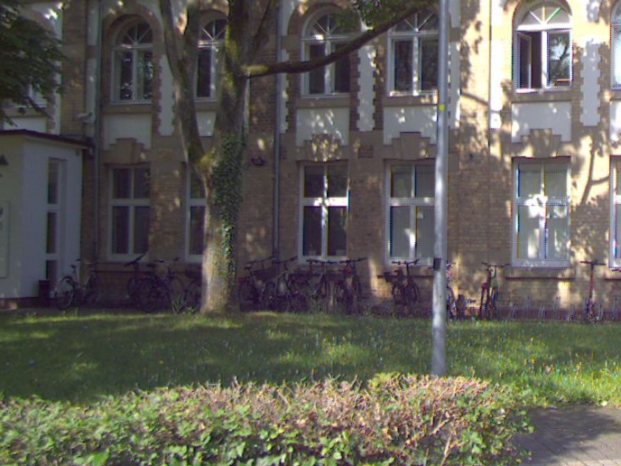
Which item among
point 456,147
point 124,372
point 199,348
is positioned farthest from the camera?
point 456,147

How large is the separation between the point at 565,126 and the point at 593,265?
2943 mm

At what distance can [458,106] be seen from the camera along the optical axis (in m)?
19.4

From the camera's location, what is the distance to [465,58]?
19.4 meters

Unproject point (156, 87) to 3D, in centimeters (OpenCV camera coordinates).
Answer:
(-369, -346, 2295)

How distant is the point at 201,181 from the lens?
22.2m

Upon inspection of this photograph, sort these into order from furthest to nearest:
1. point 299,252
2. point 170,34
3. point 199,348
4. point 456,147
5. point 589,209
point 170,34, point 299,252, point 456,147, point 589,209, point 199,348

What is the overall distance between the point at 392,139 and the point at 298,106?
243 centimetres

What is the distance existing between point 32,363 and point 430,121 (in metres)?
12.4

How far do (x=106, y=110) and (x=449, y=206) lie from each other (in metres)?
8.87

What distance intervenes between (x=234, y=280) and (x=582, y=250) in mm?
7773

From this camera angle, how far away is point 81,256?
22416mm

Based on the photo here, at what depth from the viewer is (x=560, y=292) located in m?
18.5

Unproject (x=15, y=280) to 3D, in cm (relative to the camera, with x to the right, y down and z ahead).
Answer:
(-642, 102, 2137)

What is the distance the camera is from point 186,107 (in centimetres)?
2214

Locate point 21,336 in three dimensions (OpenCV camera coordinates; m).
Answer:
(-3.23, 1.14, 10.94)

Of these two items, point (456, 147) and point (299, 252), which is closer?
point (456, 147)

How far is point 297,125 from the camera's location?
21004mm

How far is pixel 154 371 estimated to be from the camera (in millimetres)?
8372

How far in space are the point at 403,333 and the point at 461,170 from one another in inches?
385

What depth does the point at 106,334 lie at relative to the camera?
11.2m

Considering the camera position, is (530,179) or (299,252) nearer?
(530,179)

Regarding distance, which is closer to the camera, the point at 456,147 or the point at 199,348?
the point at 199,348
